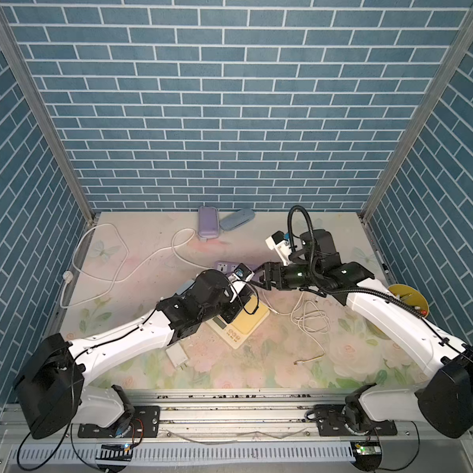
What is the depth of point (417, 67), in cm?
83.5
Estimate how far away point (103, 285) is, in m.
1.030
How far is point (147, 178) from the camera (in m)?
1.125
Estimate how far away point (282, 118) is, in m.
0.942
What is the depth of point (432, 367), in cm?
43.6
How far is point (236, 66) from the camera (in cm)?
82.2
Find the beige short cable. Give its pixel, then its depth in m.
(320, 356), 0.860 m
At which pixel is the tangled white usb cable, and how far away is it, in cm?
(312, 319), 93.1 cm
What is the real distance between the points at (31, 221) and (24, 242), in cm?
6.8
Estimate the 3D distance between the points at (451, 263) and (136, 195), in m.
1.094
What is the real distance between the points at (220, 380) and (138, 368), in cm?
23.9
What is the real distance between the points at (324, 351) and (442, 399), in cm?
46.0
